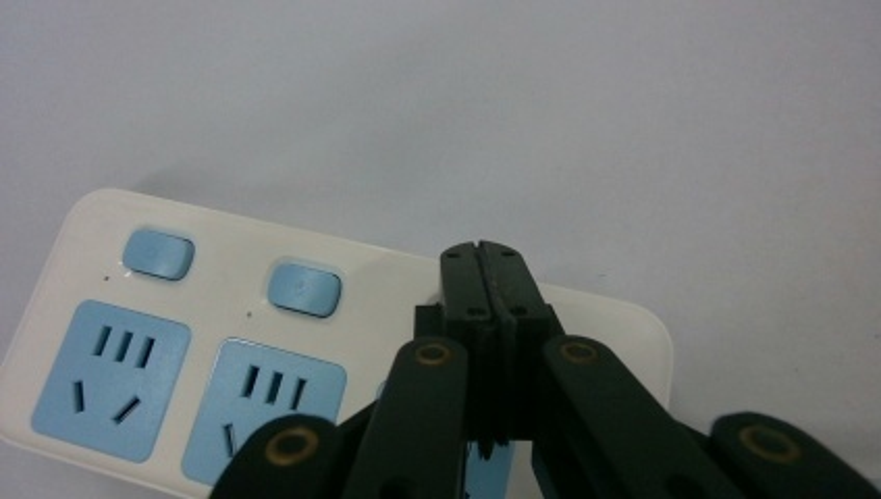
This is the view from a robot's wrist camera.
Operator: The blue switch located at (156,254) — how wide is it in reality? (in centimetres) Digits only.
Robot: 1.1
